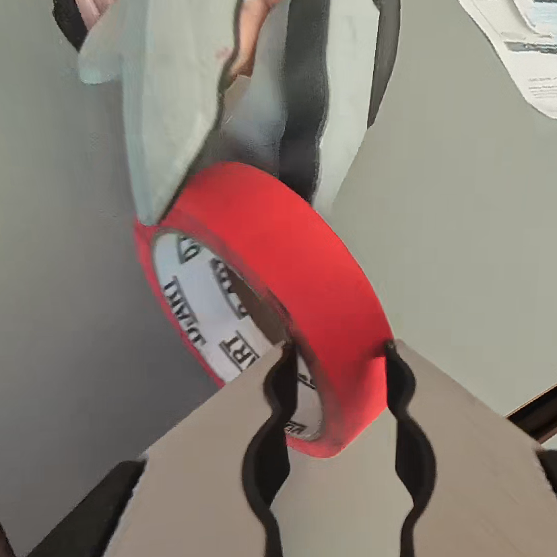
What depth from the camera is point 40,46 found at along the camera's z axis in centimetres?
30.6

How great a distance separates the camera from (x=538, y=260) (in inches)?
12.22

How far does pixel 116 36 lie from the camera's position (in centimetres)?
17.3

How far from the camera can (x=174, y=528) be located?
3.01 inches

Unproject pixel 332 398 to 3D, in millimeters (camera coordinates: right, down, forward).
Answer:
(15, 33, 139)

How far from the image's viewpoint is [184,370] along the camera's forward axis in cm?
22.1

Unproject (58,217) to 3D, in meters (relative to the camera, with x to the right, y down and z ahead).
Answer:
(-0.089, -0.020, 0.251)

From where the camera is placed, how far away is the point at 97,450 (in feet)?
0.640

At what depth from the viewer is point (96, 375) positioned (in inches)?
8.36

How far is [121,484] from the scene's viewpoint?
87 millimetres

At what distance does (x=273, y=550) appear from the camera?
2.80 inches
